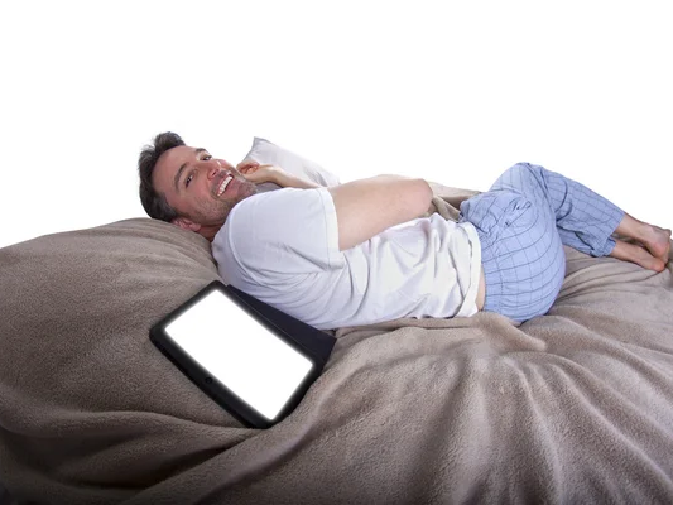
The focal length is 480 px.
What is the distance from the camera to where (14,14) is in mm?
1283

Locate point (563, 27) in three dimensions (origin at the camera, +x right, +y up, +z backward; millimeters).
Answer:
(781, 776, -1672)

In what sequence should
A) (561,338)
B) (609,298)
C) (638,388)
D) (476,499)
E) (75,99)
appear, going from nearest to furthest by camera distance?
(476,499) < (638,388) < (561,338) < (609,298) < (75,99)

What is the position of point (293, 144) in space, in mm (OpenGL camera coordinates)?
(-169, 421, -1863)

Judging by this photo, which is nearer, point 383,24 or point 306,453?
point 306,453

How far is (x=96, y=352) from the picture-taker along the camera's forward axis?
78 centimetres

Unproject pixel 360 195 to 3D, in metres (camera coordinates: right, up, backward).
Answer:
(0.05, 0.11, -0.95)

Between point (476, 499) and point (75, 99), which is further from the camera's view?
point (75, 99)

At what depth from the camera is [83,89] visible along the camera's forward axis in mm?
1429

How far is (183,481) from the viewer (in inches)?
25.3

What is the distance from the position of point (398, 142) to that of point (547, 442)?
4.53 feet

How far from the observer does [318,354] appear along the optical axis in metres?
0.90

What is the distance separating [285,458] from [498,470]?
303mm

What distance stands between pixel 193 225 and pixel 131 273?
1.32ft

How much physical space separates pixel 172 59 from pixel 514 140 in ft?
4.18

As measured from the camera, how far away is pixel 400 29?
1696 mm

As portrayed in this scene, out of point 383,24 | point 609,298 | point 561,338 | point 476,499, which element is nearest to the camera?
point 476,499

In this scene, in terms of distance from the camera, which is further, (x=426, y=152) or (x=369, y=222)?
(x=426, y=152)

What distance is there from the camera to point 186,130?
5.50ft

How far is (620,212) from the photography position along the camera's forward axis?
132cm

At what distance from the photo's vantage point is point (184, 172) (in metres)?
1.26

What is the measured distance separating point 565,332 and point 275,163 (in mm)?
985

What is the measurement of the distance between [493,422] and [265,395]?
0.36 m
